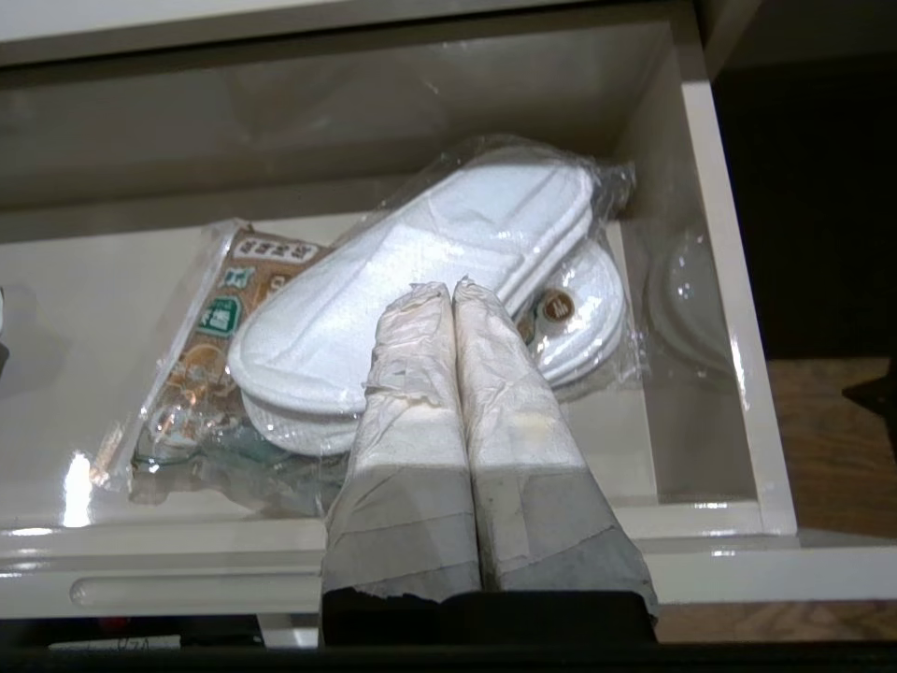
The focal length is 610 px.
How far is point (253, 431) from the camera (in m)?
0.366
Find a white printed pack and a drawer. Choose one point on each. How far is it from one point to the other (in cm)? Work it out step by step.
White printed pack: at (496, 222), depth ≈ 35.7 cm
Drawer: at (52, 166), depth ≈ 45.7 cm
Offset in the image plane ≈ 32.8 cm
Depth offset = 45.7 - 35.7 = 10.0 cm
Straight-line distance = sqrt(offset in the image plane^2 + depth offset^2) = sqrt(32.8^2 + 10.0^2) = 34.3 cm
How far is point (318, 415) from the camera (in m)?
0.315
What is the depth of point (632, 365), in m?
0.435
